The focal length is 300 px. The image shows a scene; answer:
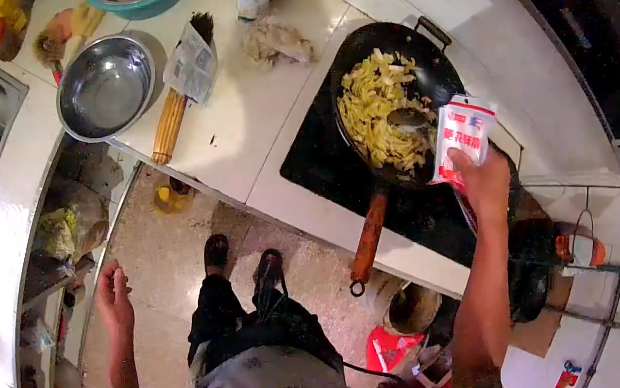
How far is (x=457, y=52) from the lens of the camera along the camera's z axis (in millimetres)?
672

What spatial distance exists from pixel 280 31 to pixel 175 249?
1.05 metres

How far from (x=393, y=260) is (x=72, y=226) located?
3.368 feet

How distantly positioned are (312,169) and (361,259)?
23.4cm

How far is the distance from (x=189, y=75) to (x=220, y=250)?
1.00m

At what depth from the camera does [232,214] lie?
4.448ft

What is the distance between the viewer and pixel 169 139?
536 millimetres

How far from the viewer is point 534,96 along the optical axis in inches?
27.10

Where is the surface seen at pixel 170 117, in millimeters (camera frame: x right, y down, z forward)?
(-275, -150, 530)

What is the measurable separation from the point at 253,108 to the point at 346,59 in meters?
0.22

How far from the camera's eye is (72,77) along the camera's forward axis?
0.46 meters

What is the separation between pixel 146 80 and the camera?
1.731ft

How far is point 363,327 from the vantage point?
1.57 m

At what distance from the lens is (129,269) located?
1.22 m

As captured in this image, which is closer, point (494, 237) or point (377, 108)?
point (494, 237)

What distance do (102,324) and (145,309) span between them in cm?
108.2

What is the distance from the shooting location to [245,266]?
138.6 cm

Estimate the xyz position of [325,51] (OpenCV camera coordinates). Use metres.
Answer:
(0.033, -0.335, 0.650)

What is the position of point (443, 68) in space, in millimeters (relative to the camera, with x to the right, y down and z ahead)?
(311, -295, 608)
